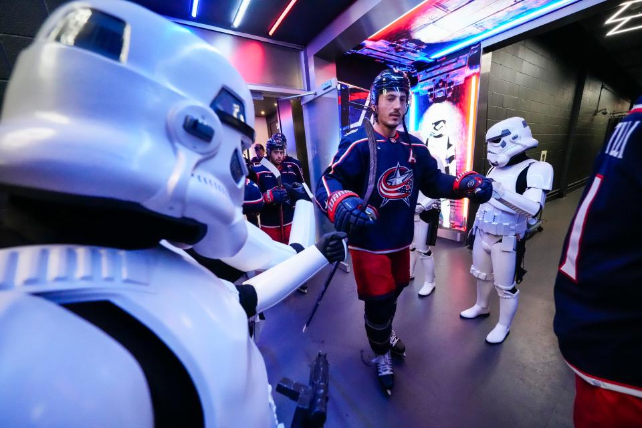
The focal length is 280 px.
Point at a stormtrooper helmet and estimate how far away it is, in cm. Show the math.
Pixel: (508, 140)
Endpoints: (487, 158), (527, 124)
Span in the image = sqrt((527 - 487)^2 + (158 - 124)^2) = 52 px
Real span ≈ 38.2 cm
Depth = focal length * real span / span in the image = 280 * 38.2 / 52 = 205.7 cm
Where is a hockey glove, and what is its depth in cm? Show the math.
Pixel: (473, 186)
Endpoints: (455, 180), (492, 193)
Span in the image = sqrt((492 - 455)^2 + (193 - 180)^2) = 39 px
Real span ≈ 23.8 cm
Depth = focal length * real span / span in the image = 280 * 23.8 / 39 = 170.9 cm
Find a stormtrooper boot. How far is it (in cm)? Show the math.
Pixel: (503, 317)
Endpoints: (495, 344), (517, 290)
Span in the image = sqrt((517 - 495)^2 + (344 - 290)^2) = 58 px
Real span ≈ 41.4 cm
Depth = focal length * real span / span in the image = 280 * 41.4 / 58 = 199.9 cm
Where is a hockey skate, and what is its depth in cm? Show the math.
Pixel: (384, 372)
Endpoints: (382, 354), (389, 395)
Span in the image = sqrt((389 - 382)^2 + (395 - 354)^2) = 42 px
Real span ≈ 25.6 cm
Depth = focal length * real span / span in the image = 280 * 25.6 / 42 = 170.7 cm
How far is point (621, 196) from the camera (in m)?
0.86
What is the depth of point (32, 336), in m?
0.54
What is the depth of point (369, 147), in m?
1.56
